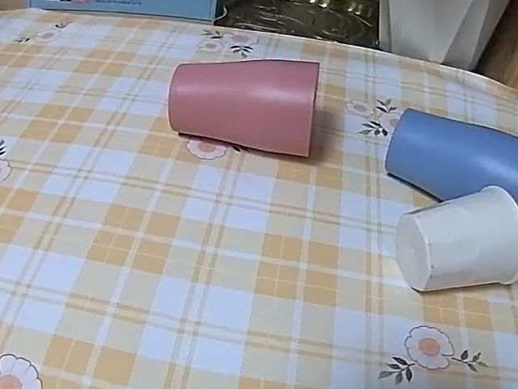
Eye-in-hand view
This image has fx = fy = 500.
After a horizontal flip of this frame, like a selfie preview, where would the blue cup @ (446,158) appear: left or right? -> left
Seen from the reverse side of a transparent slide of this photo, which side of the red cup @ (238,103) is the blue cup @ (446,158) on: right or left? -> left
